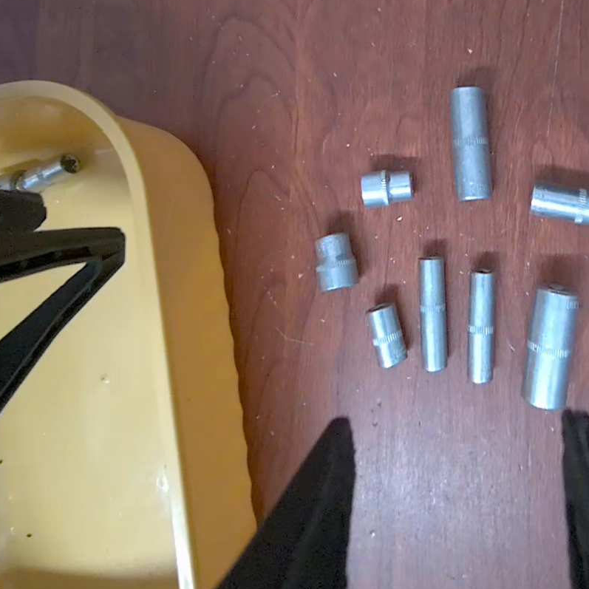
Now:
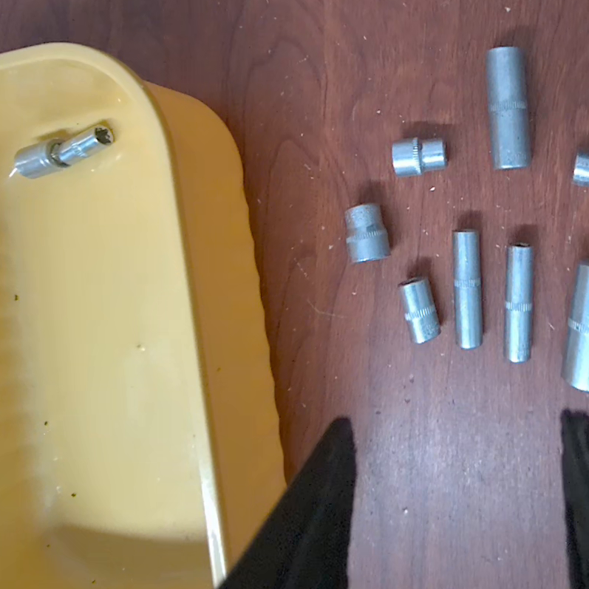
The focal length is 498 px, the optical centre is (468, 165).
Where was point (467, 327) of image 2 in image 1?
[432, 351]
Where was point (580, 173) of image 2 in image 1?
[537, 203]
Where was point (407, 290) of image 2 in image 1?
[375, 317]
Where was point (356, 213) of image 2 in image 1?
[326, 243]
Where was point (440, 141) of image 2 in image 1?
[407, 174]
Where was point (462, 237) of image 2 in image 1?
[428, 265]
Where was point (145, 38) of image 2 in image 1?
[116, 72]
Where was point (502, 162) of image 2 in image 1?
[466, 193]
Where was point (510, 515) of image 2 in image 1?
[474, 532]
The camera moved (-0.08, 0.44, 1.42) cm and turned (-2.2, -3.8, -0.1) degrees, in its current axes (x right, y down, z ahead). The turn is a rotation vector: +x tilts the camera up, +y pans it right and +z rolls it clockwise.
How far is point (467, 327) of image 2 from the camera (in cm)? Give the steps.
Same point in image 1: (432, 351)
Lens distortion: small, but non-square pixels can throw off triangulation
Depth by eye ≈ 21.2 cm
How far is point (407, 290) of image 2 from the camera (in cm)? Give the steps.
Same point in image 1: (375, 317)
Lens distortion: small, but non-square pixels can throw off triangulation
Depth by eye ≈ 21.3 cm
